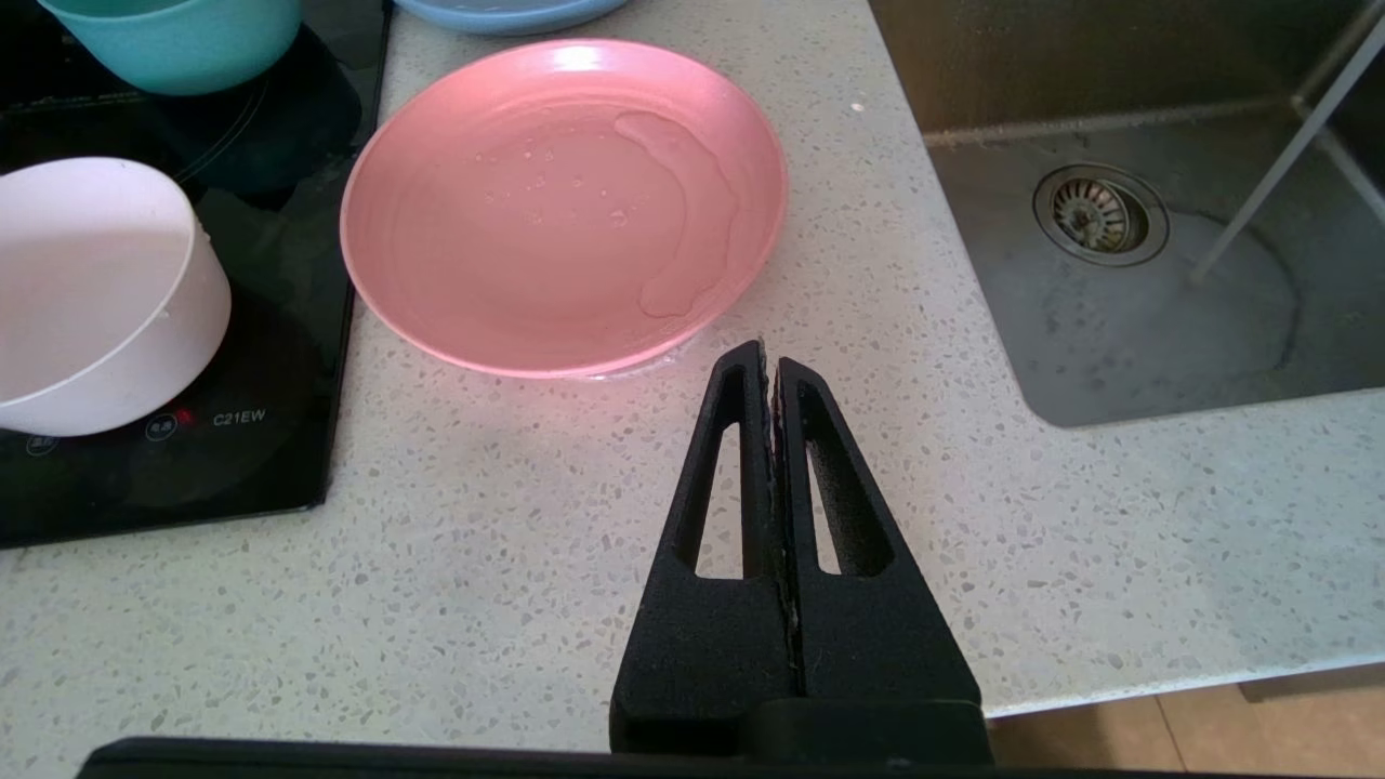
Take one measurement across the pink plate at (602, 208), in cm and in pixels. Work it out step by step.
True size ≈ 20.0 cm
Edges: (343, 208), (785, 208)
Apparent size = 785 - 343 = 442 px
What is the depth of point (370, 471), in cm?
29.1
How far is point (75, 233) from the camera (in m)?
0.332
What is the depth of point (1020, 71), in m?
0.629
